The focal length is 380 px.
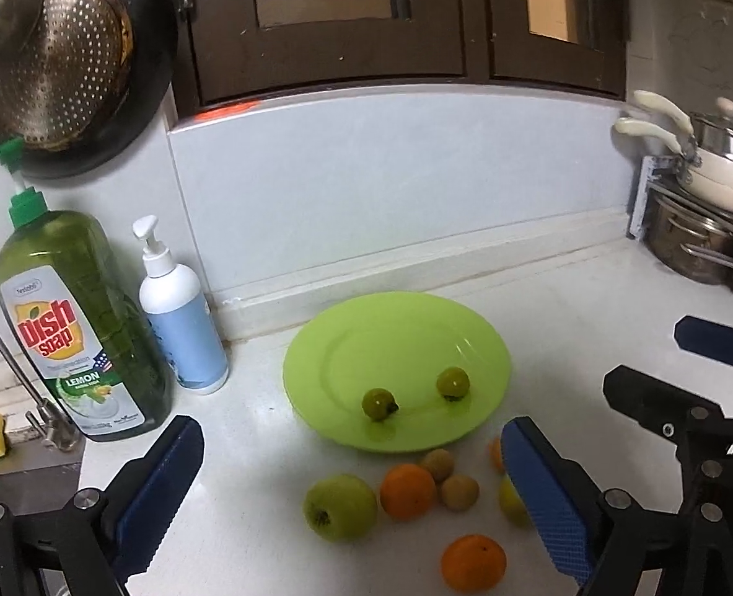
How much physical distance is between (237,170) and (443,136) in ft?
0.766

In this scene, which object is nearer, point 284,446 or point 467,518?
point 467,518

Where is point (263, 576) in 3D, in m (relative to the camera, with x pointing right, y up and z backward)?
(-0.071, -0.195, -0.208)

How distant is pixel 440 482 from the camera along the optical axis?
0.857 feet

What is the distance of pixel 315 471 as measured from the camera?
285mm

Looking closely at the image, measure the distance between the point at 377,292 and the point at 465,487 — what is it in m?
0.262

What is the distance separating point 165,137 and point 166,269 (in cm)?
13.1

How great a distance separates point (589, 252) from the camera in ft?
1.853

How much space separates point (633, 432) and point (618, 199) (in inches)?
18.88

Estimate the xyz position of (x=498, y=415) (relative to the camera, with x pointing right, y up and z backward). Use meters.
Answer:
(0.120, -0.105, -0.319)

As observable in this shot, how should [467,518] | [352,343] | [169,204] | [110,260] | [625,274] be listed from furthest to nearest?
[625,274], [352,343], [169,204], [110,260], [467,518]

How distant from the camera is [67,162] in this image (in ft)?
0.827

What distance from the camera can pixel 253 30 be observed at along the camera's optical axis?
1.090ft

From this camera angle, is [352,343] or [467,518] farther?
[352,343]

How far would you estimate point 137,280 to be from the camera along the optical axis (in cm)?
35.9

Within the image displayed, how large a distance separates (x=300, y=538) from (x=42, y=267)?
27.7cm

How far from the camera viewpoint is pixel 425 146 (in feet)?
1.337

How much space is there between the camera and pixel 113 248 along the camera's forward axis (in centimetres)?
33.4

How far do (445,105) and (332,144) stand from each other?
13.9 centimetres

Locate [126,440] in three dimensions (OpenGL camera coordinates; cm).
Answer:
(-24.2, -14.2, -30.9)

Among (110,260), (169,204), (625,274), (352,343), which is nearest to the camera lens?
(110,260)

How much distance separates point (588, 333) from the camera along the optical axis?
1.313 ft

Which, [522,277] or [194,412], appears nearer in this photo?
[194,412]
